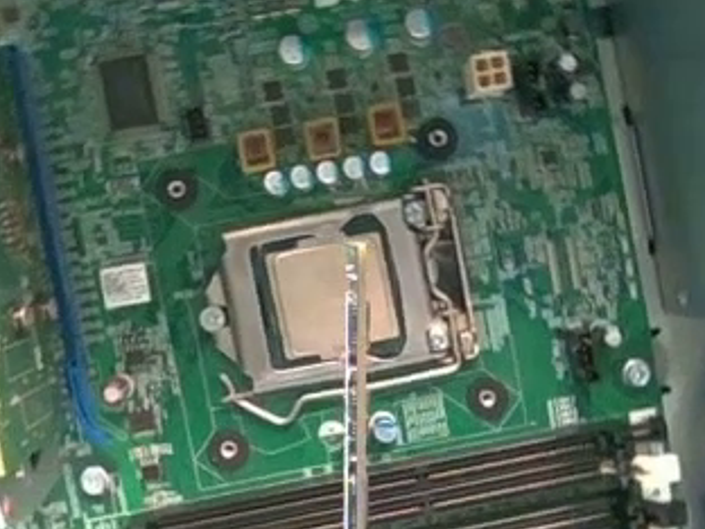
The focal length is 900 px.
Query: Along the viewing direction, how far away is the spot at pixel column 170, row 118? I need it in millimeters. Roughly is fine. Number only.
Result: 252
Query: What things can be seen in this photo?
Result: A green circuit board with a processor in a metal socket, memory slots, small capacitors, a blue strip and a thin shiny metal tool.
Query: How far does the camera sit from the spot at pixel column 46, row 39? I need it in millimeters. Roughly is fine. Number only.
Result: 249
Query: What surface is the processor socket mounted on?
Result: It is mounted on a green circuit board.
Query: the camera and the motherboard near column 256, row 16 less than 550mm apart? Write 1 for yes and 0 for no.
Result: 1
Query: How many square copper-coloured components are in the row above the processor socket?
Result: There are three square copper-coloured components in the row.
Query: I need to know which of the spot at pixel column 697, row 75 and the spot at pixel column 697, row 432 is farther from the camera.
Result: spot at pixel column 697, row 432
